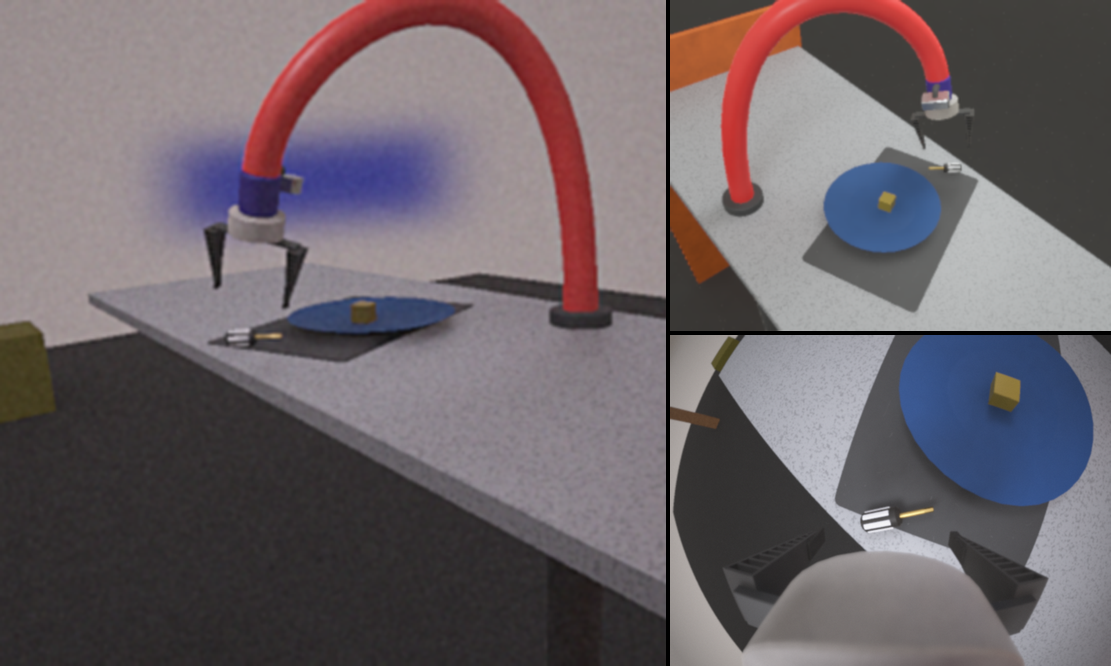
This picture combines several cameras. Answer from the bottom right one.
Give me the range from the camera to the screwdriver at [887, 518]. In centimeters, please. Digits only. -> 20.1
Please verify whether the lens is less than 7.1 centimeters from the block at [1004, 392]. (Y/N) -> N
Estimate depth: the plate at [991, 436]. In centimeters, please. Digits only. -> 18.7
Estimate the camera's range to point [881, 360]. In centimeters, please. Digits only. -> 22.2
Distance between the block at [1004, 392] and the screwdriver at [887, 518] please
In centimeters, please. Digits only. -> 18.6
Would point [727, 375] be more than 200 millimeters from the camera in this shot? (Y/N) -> Y
